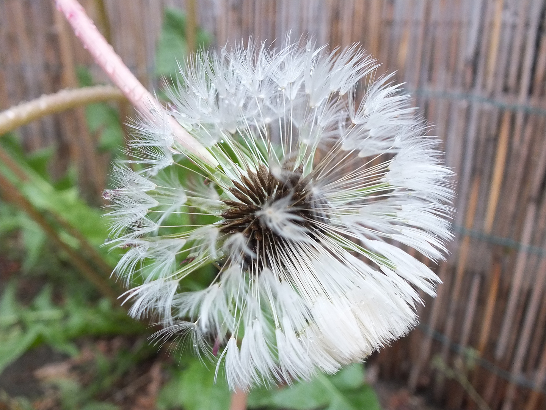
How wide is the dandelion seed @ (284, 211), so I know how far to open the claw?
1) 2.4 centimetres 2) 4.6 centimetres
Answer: 2) 4.6 centimetres
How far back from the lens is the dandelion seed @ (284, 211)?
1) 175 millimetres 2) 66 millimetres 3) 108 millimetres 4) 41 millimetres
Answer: 2) 66 millimetres
